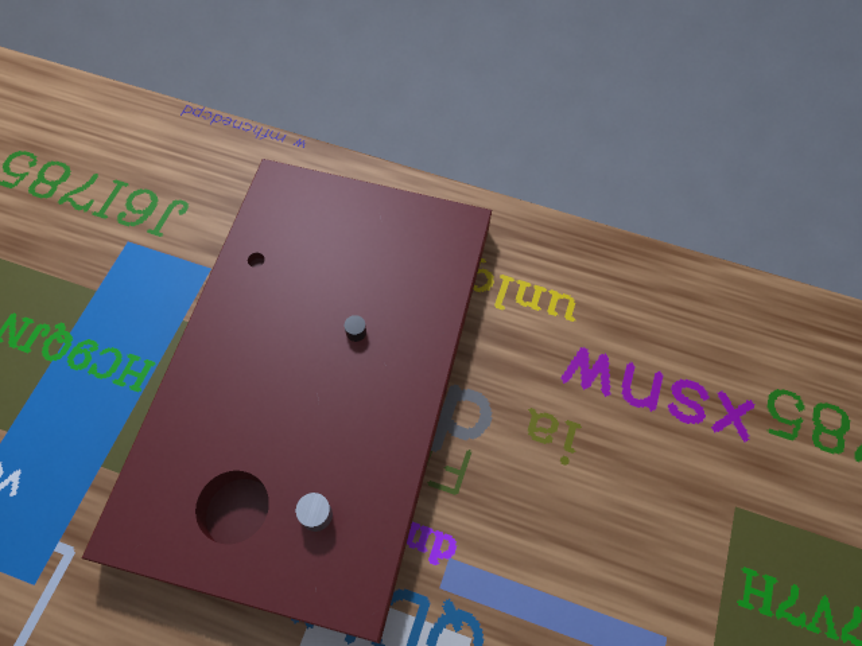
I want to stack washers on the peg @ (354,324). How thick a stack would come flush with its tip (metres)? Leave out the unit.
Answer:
0.007
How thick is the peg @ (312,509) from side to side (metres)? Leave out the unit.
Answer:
0.011
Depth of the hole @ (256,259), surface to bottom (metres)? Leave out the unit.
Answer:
0.005
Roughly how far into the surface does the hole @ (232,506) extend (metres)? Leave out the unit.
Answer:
0.014
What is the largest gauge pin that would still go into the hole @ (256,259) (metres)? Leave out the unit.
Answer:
0.007
